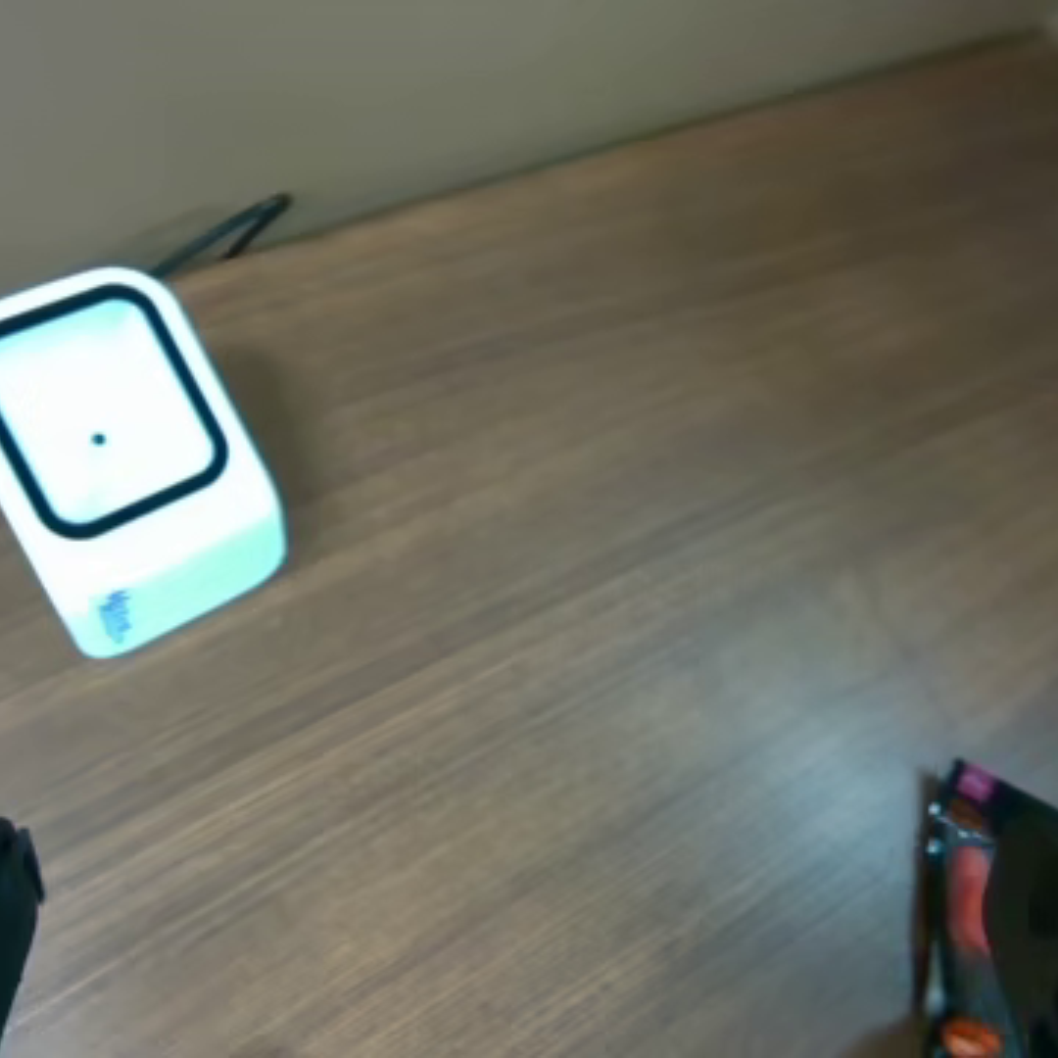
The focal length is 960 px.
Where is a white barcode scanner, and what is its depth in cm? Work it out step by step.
Position in the image: (72, 365)
Edge pixels: (29, 291), (198, 613)
Apparent size = sqrt((198 - 29)**2 + (613 - 291)**2) = 364 px
Actual size ~ 13.8 cm
Depth = focal length * actual size / apparent size = 960 * 13.8 / 364 = 36.4 cm
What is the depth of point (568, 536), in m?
0.457
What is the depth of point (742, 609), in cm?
46.0
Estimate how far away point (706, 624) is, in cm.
45.3
